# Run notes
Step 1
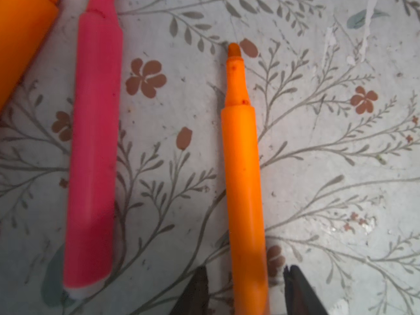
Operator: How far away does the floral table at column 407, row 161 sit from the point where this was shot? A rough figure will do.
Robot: 99 mm
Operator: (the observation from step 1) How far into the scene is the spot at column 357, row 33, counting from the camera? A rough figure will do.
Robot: 98 mm
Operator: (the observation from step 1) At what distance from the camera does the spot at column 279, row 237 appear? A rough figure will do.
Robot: 101 mm
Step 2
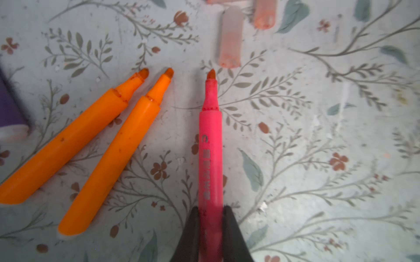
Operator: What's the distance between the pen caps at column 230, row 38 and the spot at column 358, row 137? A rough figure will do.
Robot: 122 mm
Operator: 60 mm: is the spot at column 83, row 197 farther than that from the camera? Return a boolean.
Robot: True
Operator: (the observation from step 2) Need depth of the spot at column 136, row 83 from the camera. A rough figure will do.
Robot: 102 mm
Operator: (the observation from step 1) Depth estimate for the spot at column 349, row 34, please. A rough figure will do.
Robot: 98 mm
